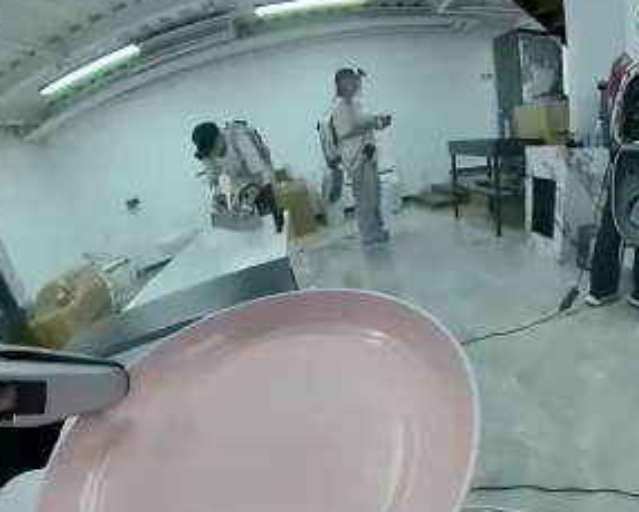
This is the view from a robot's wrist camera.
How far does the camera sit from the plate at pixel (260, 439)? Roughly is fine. 15 cm
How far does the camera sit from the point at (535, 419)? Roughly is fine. 92 cm
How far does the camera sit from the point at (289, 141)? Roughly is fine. 484 cm
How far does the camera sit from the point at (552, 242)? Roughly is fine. 209 cm
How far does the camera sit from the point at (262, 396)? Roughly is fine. 17 cm
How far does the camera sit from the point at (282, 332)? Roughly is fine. 20 cm
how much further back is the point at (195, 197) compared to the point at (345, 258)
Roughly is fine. 170 cm
